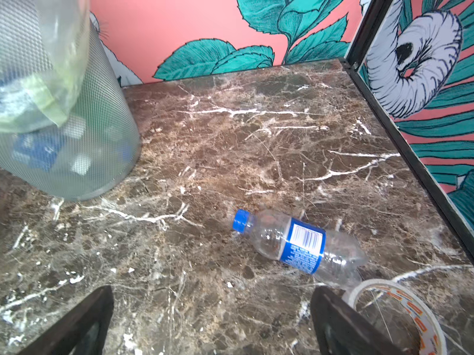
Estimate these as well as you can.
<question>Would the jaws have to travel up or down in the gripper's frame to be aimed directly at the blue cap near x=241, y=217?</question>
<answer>down</answer>
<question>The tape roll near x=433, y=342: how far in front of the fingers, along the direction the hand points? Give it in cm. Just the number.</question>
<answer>5.4</answer>
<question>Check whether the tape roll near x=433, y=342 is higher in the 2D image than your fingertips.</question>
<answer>no</answer>
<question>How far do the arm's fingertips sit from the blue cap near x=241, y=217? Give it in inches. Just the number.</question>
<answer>7.4</answer>
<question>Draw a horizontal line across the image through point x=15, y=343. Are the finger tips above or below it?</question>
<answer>above</answer>
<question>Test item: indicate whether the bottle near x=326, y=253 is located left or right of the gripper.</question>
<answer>right</answer>
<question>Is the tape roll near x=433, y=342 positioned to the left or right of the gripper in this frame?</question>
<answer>right</answer>
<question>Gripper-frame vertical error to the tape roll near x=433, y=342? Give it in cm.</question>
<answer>down: 14.8</answer>
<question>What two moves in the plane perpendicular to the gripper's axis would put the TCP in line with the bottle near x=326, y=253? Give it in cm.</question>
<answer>right: 13.6, then down: 8.3</answer>
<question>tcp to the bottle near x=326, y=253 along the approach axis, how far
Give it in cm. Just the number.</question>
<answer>10.9</answer>
